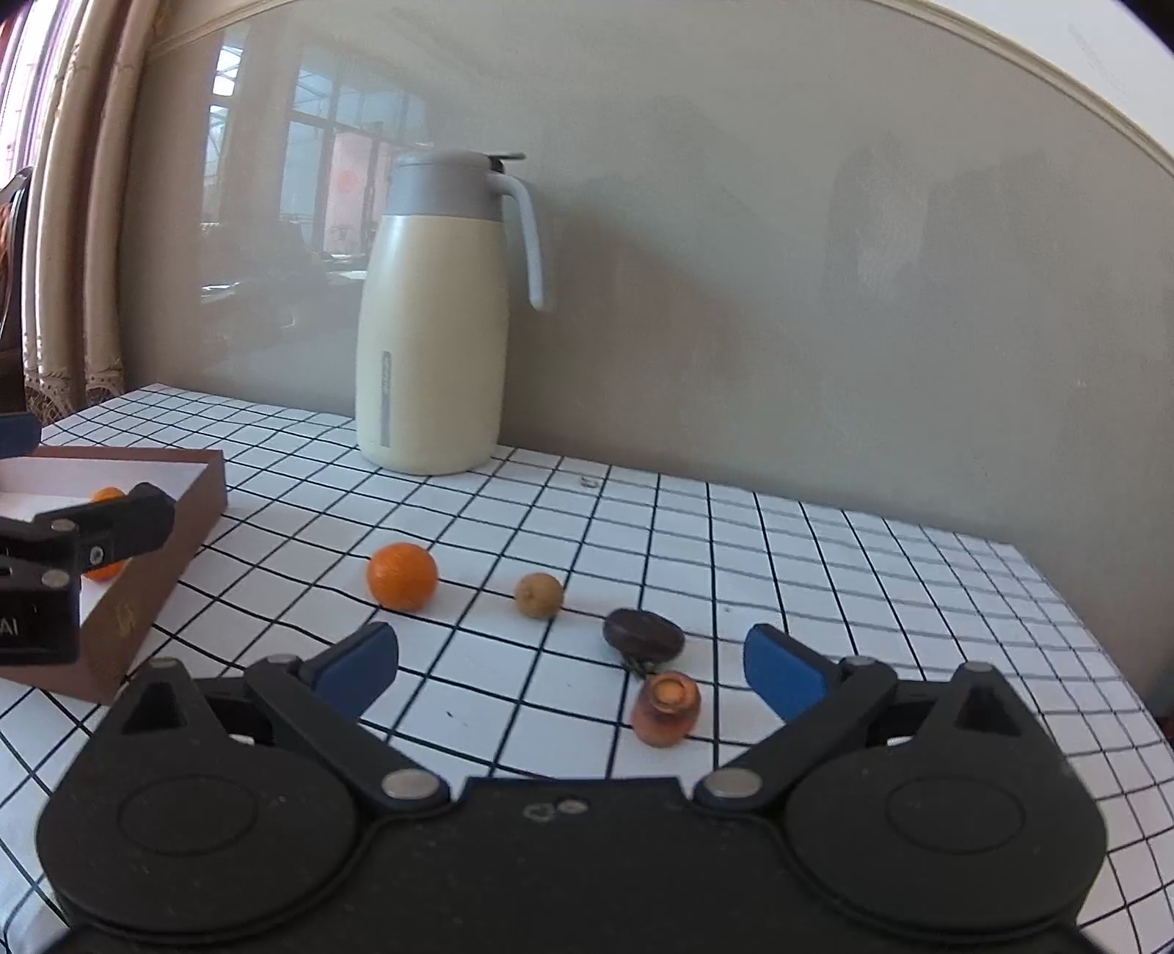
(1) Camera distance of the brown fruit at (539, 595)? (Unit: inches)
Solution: Looks like 11.7 inches.
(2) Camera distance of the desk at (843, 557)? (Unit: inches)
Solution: Looks like 16.6 inches.
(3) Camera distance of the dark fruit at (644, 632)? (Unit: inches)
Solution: Looks like 10.7 inches.
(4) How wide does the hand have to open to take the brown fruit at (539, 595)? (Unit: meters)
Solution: It's about 0.028 meters across.
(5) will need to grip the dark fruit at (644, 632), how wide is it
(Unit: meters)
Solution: Approximately 0.039 meters.
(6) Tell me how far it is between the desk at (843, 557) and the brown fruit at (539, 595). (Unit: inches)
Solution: The distance is about 10.8 inches.
